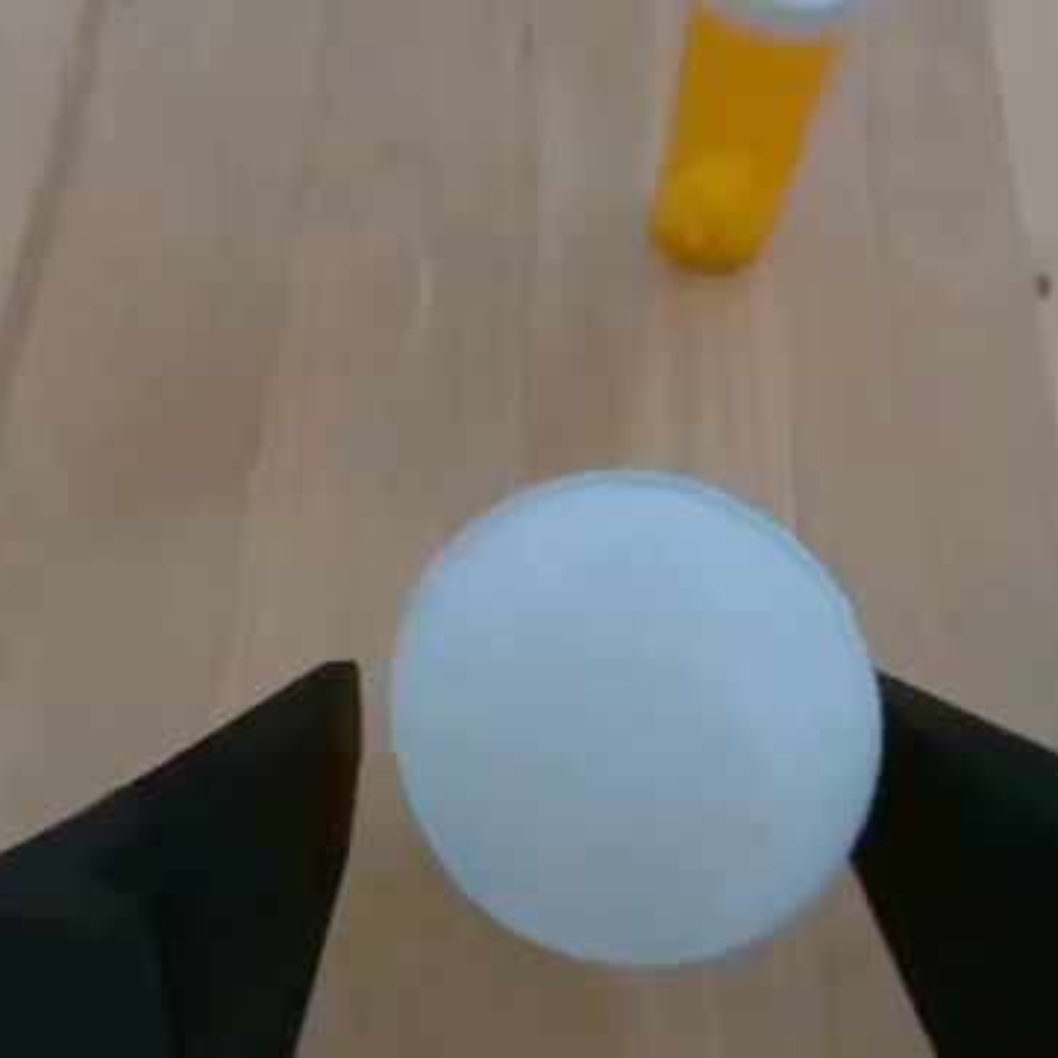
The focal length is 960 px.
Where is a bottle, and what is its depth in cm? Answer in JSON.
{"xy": [715, 201], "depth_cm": 16.4}
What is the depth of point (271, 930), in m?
0.076
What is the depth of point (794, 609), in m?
0.087
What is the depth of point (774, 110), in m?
0.143
